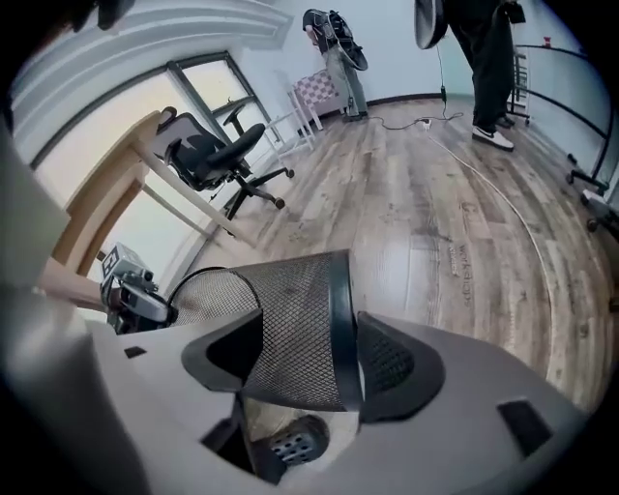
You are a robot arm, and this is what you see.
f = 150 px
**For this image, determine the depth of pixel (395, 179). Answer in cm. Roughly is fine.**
62 centimetres or so.

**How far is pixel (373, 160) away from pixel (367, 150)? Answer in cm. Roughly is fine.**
19 centimetres or so.

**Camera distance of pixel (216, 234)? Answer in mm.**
About 1108 millimetres from the camera.

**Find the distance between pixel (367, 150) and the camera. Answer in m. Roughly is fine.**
Estimated at 0.90 metres.

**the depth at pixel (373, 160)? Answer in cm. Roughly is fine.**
79 centimetres, roughly.

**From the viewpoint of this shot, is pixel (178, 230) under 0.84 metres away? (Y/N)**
N.

